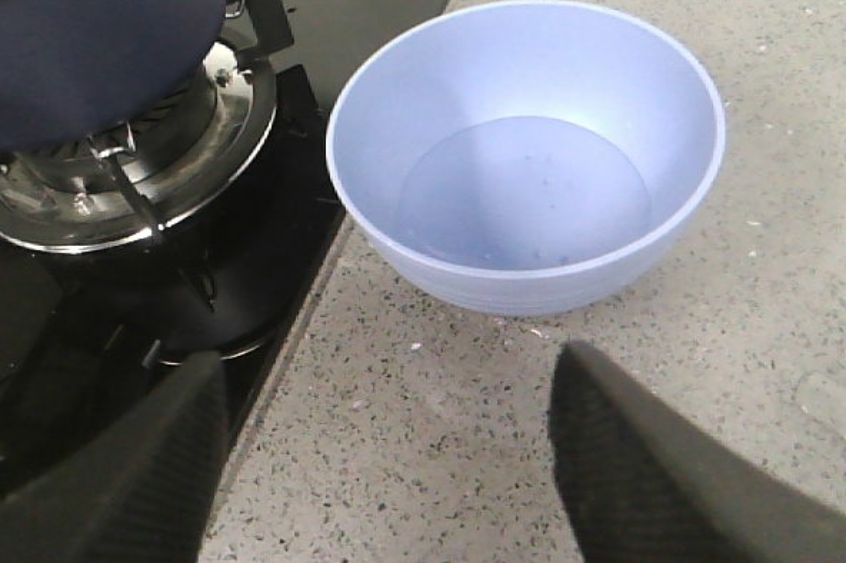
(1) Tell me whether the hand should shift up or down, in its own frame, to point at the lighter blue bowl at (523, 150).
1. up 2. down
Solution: 2
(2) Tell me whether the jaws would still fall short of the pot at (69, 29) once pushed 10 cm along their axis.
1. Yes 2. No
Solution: 1
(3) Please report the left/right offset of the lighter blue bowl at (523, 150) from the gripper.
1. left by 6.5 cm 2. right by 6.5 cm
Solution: 2
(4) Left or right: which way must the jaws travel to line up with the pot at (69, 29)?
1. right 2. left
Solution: 2
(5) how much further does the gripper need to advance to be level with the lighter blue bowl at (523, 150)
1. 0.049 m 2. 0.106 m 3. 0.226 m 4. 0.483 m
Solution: 3
